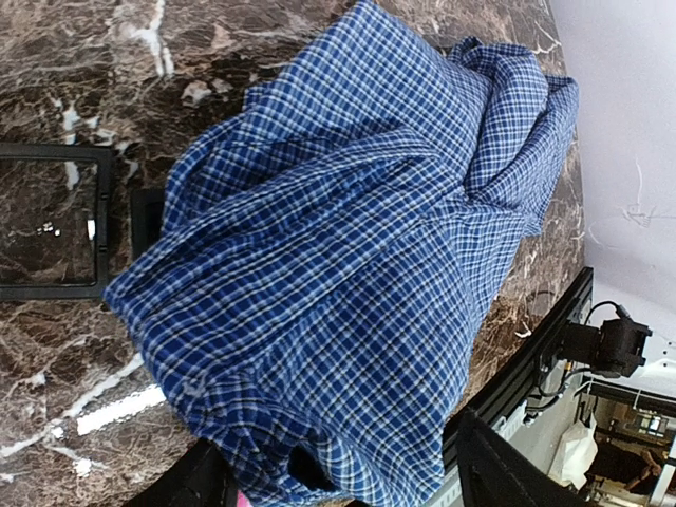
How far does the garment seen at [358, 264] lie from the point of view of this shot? Approx. 15.2 cm
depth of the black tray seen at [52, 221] Approx. 13.1 cm
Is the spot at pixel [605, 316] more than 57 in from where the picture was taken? No
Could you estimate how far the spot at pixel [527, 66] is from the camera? Approx. 20.6 cm
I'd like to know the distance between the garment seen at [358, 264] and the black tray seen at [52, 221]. Approx. 14.2 cm
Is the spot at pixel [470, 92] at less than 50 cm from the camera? Yes
